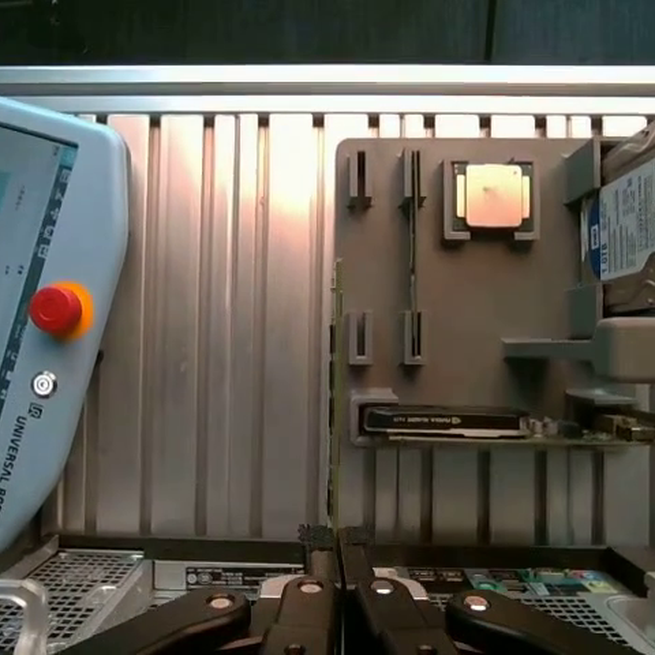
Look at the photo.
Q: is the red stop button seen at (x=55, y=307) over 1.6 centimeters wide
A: Yep
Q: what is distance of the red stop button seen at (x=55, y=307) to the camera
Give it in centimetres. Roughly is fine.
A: 33 centimeters
